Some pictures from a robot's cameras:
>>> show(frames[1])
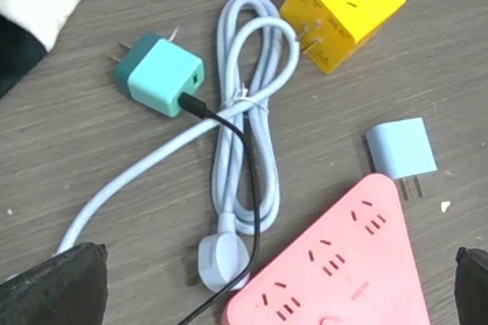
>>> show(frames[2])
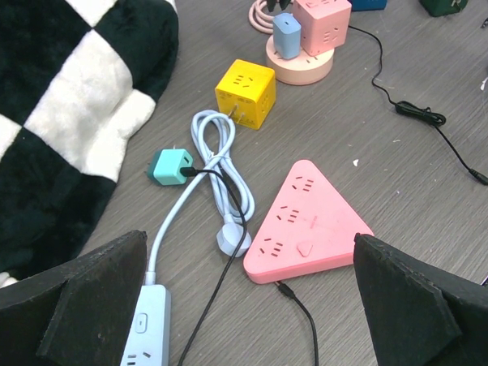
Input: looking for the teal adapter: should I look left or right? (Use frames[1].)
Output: left
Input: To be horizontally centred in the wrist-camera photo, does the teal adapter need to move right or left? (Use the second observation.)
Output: right
